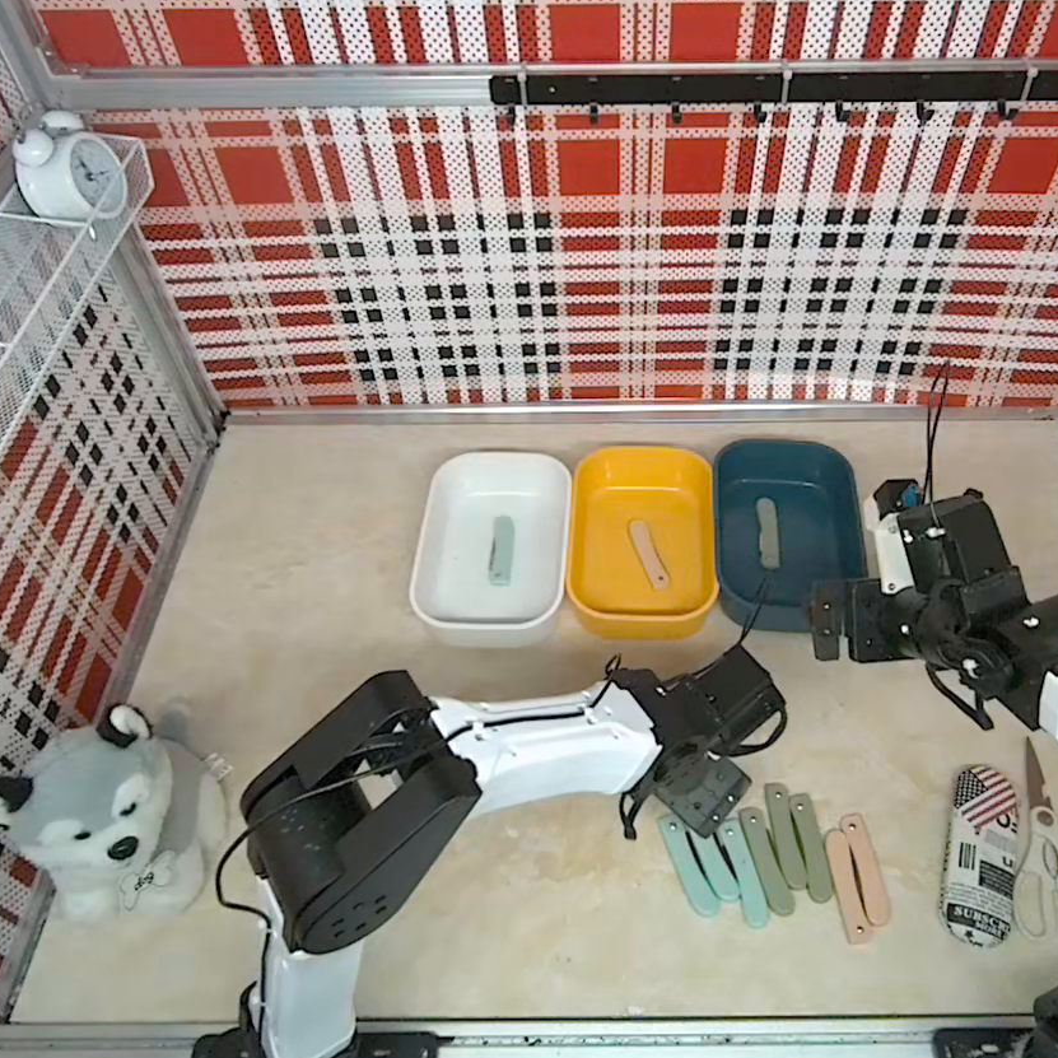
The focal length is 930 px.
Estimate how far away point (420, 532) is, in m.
1.038
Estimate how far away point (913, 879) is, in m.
0.856
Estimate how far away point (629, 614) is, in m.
0.995
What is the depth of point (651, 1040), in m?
0.779
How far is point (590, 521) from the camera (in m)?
1.115
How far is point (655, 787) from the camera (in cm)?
65.9
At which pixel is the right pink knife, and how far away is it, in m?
(865, 916), 0.826 m
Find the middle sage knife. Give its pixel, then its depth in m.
(783, 839), 0.871 m
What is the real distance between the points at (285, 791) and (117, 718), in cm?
29.7
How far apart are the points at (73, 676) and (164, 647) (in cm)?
9.0
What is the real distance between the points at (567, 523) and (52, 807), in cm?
54.3
